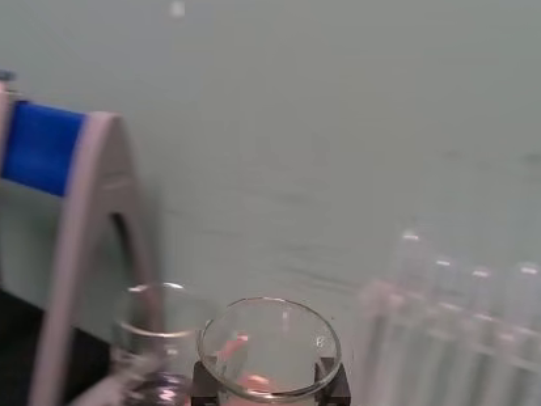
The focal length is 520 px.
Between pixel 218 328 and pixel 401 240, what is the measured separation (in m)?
0.26

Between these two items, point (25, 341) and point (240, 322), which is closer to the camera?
point (240, 322)

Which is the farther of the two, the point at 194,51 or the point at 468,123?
the point at 194,51

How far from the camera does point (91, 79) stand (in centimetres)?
51.2

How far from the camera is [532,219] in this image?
1.123 ft

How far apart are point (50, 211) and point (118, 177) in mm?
222

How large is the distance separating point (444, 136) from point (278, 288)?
18.8 cm

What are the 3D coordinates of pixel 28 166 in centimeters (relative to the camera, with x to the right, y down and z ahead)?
(-20.4, -3.0, 42.3)

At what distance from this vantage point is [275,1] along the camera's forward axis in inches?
15.77

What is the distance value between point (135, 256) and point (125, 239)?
2.1 centimetres

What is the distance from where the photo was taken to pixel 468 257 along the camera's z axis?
1.202 ft

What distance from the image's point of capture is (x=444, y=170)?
36.3 cm

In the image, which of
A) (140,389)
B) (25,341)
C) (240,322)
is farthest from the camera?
(25,341)

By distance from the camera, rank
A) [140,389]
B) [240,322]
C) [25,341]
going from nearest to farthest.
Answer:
[240,322] < [140,389] < [25,341]

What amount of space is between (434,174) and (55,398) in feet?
1.11

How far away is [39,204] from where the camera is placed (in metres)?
0.59

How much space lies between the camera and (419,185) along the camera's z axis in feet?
1.23

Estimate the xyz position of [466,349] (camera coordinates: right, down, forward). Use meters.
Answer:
(0.141, 0.105, 0.375)

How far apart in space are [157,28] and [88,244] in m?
0.20

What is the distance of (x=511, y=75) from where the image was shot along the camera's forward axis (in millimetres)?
332

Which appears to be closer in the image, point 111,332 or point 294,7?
point 294,7

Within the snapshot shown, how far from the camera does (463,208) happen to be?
362 millimetres

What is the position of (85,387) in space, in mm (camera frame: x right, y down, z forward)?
(-181, 181, 492)
